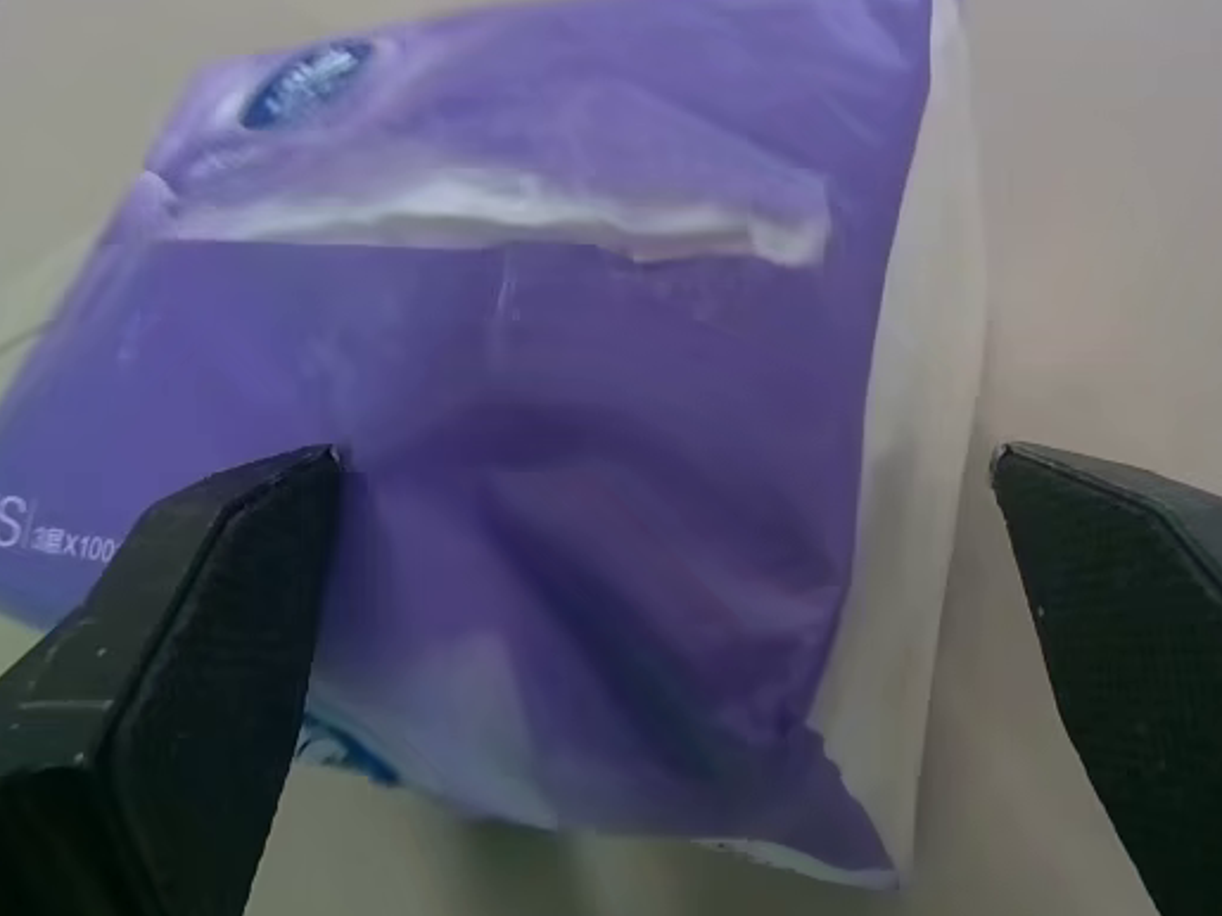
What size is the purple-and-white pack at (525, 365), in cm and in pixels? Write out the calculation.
True span ≈ 12.2 cm
Endpoints: (65, 300), (970, 428)
Apparent span = sqrt((970 - 65)^2 + (428 - 300)^2) = 914 px
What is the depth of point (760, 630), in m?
0.076
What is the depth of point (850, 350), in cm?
8.6
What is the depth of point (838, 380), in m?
0.085
